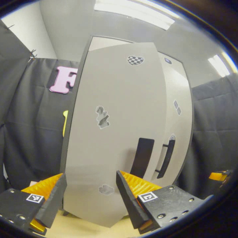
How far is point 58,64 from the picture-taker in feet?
2.97

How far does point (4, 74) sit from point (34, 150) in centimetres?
87.0

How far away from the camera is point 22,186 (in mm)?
494

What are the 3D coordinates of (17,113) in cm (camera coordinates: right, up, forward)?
(-87.6, 6.3, 61.7)

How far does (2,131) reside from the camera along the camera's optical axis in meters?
0.47

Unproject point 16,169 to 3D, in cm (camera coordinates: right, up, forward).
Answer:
(-88.0, -54.5, 50.8)

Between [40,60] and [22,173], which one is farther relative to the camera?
[40,60]

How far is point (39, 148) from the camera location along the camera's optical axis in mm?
690

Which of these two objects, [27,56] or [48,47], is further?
[48,47]

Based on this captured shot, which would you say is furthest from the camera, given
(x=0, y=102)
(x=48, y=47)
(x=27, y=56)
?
(x=48, y=47)

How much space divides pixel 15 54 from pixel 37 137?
1.03 m

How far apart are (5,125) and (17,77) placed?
570mm

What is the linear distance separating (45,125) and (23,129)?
0.23 meters

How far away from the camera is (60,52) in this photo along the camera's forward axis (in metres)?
1.95

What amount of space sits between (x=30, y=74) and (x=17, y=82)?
0.573 ft

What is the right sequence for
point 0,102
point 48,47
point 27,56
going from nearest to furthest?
point 0,102 → point 27,56 → point 48,47

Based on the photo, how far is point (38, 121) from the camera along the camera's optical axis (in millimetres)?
729

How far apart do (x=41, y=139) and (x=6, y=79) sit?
2.468 feet

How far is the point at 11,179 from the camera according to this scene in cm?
43.7

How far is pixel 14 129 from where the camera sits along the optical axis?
572 mm

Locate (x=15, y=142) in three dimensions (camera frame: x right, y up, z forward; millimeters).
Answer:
(-873, -243, 558)

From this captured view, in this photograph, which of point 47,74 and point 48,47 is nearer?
point 47,74

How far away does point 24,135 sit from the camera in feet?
2.05
